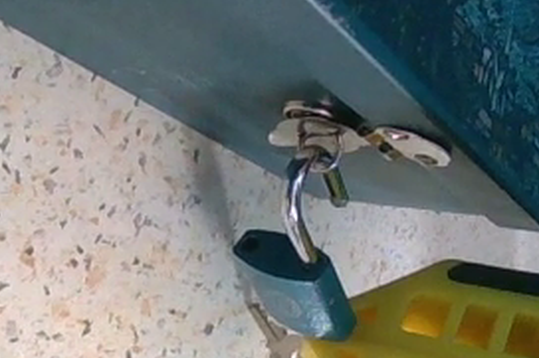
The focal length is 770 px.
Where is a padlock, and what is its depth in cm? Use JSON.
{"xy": [300, 293], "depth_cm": 17.0}
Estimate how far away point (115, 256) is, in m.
0.180
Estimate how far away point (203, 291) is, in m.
0.207
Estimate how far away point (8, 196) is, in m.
0.154
